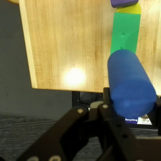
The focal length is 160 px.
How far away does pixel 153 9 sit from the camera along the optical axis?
0.366 meters

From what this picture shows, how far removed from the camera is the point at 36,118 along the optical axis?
1.907 meters

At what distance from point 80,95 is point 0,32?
3.821ft

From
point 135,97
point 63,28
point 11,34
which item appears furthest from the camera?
point 11,34

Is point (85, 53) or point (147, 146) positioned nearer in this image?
point (147, 146)

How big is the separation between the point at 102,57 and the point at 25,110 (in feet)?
5.503

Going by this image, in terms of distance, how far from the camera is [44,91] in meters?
1.763

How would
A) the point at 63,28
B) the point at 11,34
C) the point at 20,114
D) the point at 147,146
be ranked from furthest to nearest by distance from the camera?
the point at 20,114, the point at 11,34, the point at 63,28, the point at 147,146

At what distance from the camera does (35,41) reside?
1.604 feet

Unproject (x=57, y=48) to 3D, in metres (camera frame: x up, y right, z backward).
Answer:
(0.090, -0.064, -0.474)

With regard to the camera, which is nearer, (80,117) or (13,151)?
(80,117)

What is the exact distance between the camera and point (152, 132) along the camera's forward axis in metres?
1.575

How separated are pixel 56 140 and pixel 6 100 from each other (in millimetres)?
2062

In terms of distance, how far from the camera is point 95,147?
6.089 ft

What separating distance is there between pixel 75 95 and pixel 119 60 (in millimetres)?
932

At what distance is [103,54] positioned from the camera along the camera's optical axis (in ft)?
1.435

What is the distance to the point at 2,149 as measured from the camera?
2267mm

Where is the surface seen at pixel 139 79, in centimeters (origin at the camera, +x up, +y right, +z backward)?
(0.1, 5.0, -13.4)

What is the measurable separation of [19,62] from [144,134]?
4.856 feet

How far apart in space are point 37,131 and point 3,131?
0.486 m

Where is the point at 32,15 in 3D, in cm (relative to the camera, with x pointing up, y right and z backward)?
(17.8, -12.9, -46.7)

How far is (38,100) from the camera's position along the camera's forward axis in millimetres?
1821
